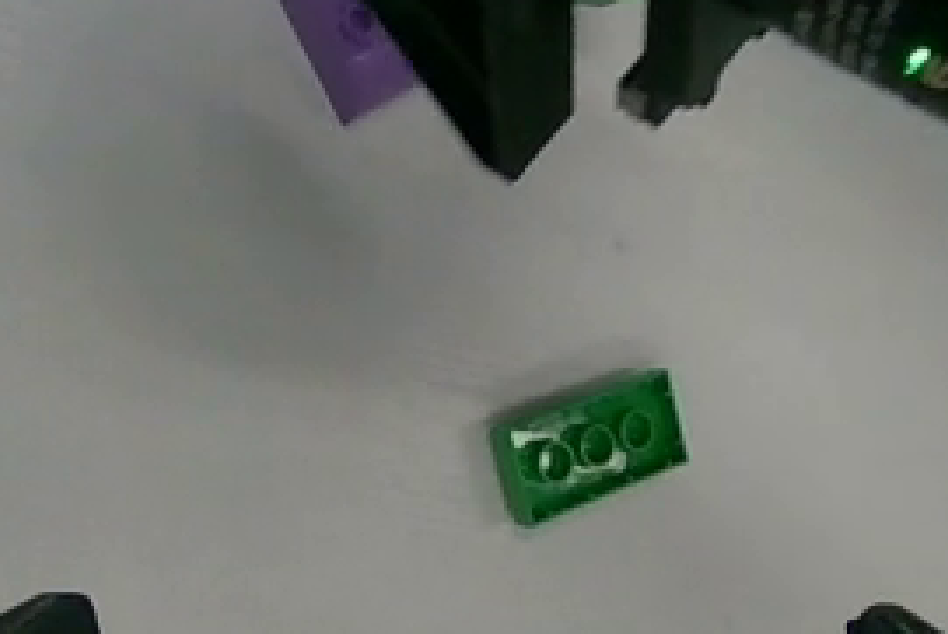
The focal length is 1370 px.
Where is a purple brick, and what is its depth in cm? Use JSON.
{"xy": [365, 68], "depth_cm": 36.7}
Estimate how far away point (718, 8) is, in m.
0.23
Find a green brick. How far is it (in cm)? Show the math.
Location: (575, 450)
Edge pixels: (572, 393), (606, 496)
Size in the image = √((606 - 572)² + (496 - 393)²) = 108 px
True size ≈ 3.4 cm
Distance from the camera = focal length × true size / size in the image = 1370 × 3.4 / 108 = 43.1 cm
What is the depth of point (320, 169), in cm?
37.9
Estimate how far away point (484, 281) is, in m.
0.41
